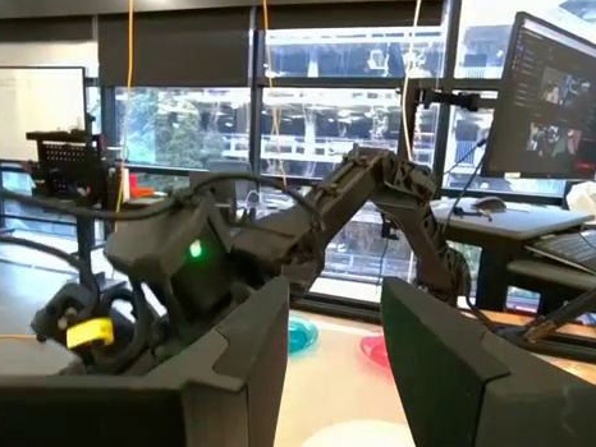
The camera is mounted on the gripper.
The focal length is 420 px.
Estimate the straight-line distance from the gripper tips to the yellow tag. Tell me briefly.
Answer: Around 0.222 meters to the yellow tag.
